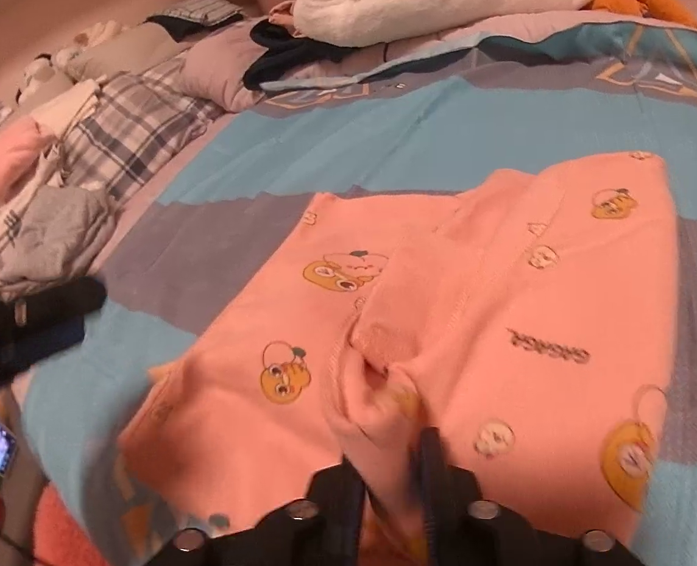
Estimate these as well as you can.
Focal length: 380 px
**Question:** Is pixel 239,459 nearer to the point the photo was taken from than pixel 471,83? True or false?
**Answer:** True.

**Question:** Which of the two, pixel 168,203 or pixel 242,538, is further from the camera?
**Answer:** Pixel 168,203.

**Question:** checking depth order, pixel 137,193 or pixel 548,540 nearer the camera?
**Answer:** Pixel 548,540.

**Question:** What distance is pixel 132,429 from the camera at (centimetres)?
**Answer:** 15.2 centimetres.

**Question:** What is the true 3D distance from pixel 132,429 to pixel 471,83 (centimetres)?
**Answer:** 49.5 centimetres.

